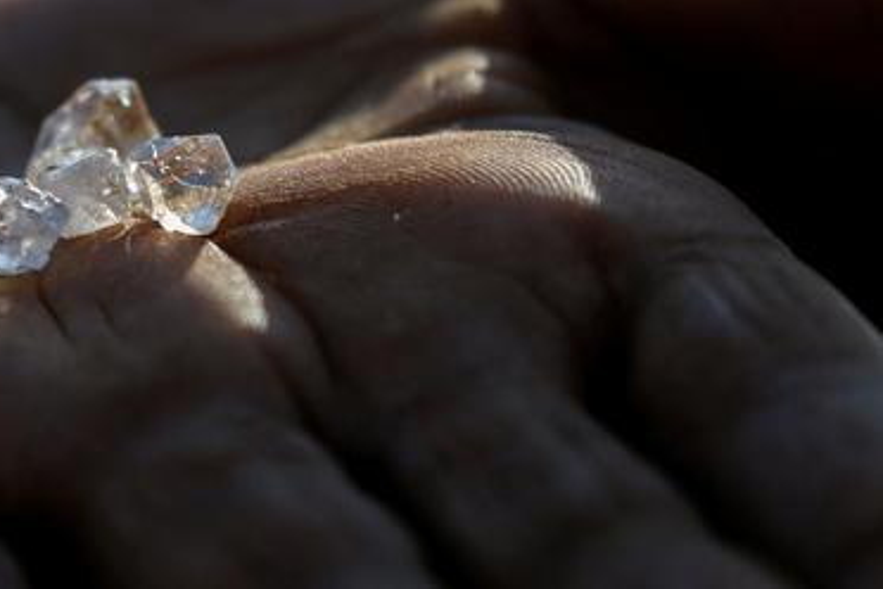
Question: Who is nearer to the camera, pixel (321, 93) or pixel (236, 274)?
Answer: Pixel (236, 274).

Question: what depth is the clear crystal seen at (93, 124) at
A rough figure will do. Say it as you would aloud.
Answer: Two hundred six millimetres.

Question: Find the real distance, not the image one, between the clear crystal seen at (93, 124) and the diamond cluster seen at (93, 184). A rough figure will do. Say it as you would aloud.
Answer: Sixteen millimetres.

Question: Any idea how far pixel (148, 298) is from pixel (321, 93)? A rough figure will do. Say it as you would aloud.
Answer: Forty-seven millimetres.

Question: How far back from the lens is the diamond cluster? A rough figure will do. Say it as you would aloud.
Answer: One hundred ninety-one millimetres.

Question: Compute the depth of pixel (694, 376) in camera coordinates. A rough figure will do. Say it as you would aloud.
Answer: One hundred sixty-six millimetres.

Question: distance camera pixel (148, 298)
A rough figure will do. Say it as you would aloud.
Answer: One hundred seventy-seven millimetres.

